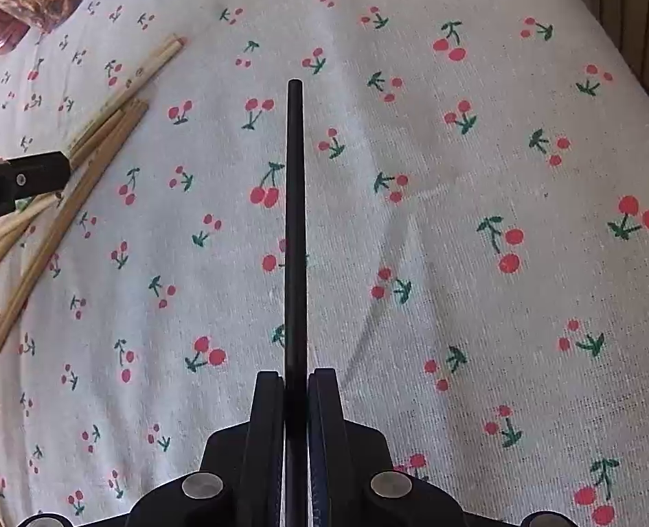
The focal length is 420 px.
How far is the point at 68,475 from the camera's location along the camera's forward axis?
0.645 feet

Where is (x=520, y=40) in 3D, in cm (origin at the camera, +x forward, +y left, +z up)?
(15.7, -7.0, 7.8)

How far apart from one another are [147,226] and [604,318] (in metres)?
0.18

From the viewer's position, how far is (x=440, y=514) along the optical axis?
0.226 feet

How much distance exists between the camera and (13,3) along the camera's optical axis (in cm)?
25.6

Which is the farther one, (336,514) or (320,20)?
(320,20)

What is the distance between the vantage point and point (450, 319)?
0.485ft

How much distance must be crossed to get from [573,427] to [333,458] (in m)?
0.08

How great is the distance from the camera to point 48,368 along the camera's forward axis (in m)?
0.22

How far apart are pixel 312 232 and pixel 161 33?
14.9 cm

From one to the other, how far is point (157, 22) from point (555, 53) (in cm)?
20.0

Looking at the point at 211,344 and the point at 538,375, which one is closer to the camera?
the point at 538,375

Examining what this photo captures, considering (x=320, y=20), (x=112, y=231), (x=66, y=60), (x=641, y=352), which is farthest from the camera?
(x=66, y=60)

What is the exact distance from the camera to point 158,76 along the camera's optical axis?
0.23 meters

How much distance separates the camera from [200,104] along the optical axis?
213 mm

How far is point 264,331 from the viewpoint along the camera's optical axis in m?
0.17

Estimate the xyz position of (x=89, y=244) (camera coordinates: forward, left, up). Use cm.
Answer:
(22.2, 11.1, 0.8)

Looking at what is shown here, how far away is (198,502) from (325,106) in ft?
0.50

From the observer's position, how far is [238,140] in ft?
0.65

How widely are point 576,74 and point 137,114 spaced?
0.633ft

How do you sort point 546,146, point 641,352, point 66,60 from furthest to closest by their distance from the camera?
1. point 66,60
2. point 546,146
3. point 641,352

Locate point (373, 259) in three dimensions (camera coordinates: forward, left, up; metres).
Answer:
(0.164, -0.016, 0.001)
